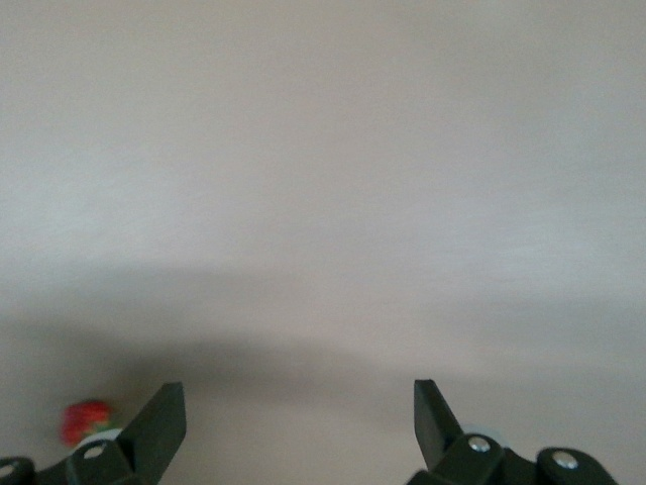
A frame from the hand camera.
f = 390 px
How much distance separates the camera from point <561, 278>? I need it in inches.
11.0in.
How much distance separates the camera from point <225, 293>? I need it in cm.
28.9cm.
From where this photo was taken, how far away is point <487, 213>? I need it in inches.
11.2in.
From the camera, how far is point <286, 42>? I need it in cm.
29.3cm.
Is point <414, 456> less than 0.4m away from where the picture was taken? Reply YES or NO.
YES.
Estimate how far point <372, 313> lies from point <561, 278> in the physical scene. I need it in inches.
5.5in.
